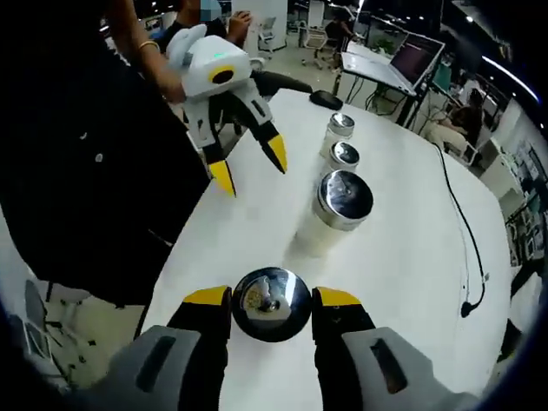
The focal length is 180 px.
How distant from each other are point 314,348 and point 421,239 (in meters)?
0.276

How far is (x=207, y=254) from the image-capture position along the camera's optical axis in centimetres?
24.1

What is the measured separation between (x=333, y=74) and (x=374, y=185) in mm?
3447

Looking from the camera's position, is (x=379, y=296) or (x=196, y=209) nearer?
(x=379, y=296)

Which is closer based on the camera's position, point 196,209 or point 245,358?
point 245,358

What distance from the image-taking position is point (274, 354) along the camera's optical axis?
17.7 cm

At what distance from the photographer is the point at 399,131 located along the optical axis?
17.54 inches

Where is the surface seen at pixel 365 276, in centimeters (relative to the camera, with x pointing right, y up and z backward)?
(13.6, -10.6, -23.4)

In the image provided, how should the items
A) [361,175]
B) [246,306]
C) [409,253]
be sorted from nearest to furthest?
1. [246,306]
2. [409,253]
3. [361,175]

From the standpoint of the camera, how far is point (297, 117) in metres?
0.420

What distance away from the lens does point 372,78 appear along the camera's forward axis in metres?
0.412

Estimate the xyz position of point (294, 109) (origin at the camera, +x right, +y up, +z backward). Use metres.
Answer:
(0.056, 0.255, -0.440)

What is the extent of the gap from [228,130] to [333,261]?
5.019 feet

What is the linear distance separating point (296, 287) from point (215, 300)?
0.055 meters

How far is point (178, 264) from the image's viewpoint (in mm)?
229

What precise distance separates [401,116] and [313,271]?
80.7 cm

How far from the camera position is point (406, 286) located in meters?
0.223

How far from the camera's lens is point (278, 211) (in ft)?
0.926

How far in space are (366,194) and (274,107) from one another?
1.279ft

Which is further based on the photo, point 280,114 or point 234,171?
point 280,114

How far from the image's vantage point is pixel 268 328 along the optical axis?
10.0 cm

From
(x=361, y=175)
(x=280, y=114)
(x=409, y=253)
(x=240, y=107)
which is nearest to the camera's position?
(x=240, y=107)

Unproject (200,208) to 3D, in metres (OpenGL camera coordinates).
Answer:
(-0.118, -0.005, -0.277)
